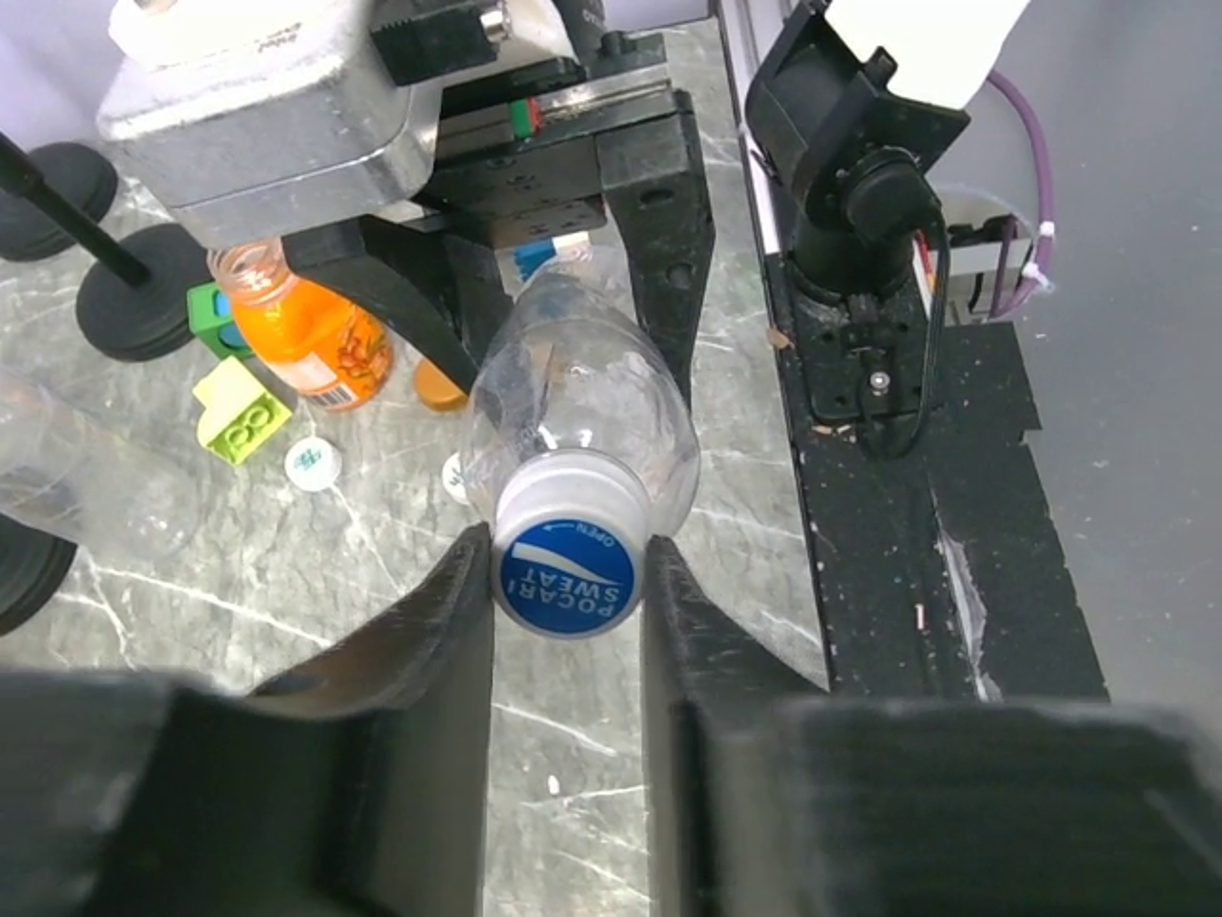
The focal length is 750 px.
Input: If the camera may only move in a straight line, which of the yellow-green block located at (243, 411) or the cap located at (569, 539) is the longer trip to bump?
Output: the yellow-green block
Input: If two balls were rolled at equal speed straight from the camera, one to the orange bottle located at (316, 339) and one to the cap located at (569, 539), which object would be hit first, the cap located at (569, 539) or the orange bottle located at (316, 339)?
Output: the cap
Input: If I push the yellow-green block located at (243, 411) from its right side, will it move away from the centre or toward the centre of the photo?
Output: away from the centre
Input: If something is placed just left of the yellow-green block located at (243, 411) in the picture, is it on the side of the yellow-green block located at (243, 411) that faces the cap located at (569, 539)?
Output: no
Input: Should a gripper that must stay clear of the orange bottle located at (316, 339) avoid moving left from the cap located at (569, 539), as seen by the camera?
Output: yes
